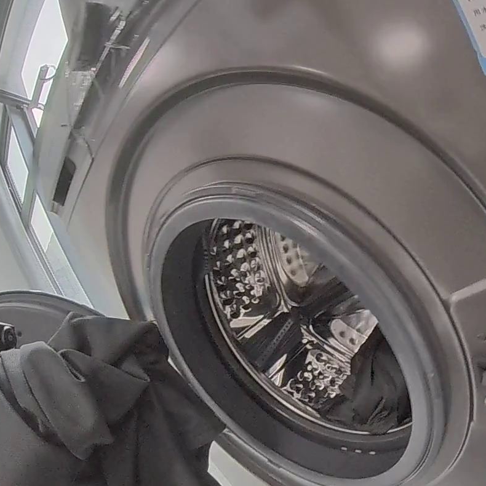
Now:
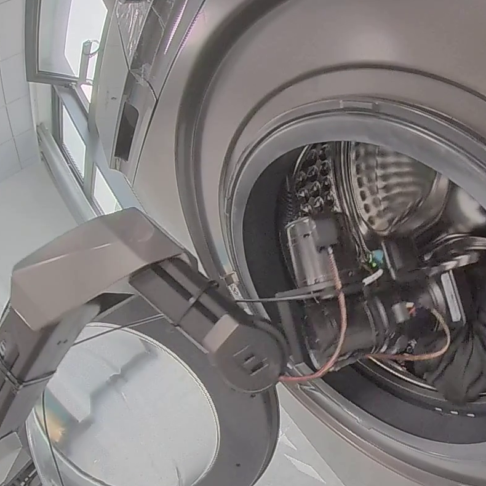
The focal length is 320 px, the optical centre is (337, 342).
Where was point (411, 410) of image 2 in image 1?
[318, 450]
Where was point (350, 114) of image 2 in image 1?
[240, 199]
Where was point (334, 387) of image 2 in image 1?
[247, 430]
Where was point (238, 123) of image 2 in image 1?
[158, 191]
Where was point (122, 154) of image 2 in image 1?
[59, 200]
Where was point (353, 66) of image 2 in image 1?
[243, 158]
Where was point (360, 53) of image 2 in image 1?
[248, 148]
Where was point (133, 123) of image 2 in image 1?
[71, 174]
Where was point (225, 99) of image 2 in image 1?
[148, 170]
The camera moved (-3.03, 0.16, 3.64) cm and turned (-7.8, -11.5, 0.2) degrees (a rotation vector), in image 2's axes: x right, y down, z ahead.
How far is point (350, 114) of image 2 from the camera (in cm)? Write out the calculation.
Match in image 1: (240, 199)
Lens distortion: too large to triangulate
Depth ≈ 13.9 cm
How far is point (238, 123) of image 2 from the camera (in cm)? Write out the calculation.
Match in image 1: (158, 191)
Lens distortion: too large to triangulate
Depth ≈ 19.4 cm
